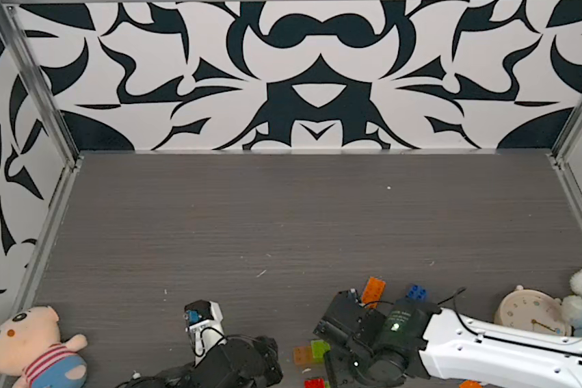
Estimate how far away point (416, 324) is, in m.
0.59
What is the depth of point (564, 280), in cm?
97.6
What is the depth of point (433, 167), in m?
1.23
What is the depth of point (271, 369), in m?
0.71
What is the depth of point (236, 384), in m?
0.59
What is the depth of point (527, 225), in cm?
113.1
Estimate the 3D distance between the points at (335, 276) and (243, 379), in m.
0.45
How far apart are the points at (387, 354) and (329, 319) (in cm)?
9.3
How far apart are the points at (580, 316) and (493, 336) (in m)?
0.44
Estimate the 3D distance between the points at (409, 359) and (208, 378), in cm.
22.6
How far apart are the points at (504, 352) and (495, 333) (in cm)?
2.4
